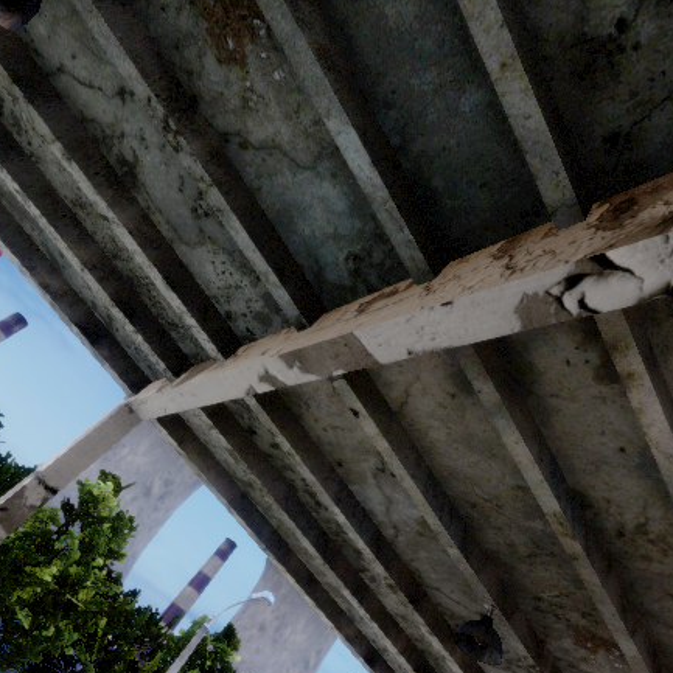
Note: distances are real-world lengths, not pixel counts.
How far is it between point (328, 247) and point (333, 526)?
404 centimetres

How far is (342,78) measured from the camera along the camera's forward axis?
10.4ft

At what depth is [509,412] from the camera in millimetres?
3722

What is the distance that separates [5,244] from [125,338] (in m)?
1.59

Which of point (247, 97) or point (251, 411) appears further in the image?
point (251, 411)

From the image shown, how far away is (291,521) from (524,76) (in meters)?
5.52

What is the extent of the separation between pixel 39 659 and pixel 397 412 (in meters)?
21.8

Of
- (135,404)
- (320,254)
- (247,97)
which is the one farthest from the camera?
(135,404)

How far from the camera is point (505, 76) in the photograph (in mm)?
2601

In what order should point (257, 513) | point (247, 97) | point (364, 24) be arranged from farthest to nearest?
point (257, 513), point (247, 97), point (364, 24)

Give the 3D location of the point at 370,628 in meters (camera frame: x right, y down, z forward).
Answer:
(0.57, 4.77, 7.74)

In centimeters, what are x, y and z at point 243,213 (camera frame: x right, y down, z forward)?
(-72, -95, 404)

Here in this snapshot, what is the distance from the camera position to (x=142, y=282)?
552 cm

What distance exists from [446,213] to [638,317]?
141 cm

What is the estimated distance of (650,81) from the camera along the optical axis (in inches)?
100

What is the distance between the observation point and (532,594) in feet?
17.2

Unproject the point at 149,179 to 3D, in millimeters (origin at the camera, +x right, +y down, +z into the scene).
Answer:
(-1647, -1373, 4628)

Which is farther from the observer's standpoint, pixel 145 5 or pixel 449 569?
pixel 449 569

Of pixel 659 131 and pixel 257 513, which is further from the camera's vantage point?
pixel 257 513

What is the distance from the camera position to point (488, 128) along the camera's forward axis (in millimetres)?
3032

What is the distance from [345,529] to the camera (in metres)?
5.80

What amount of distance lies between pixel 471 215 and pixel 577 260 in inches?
44.2

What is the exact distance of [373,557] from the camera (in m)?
5.86
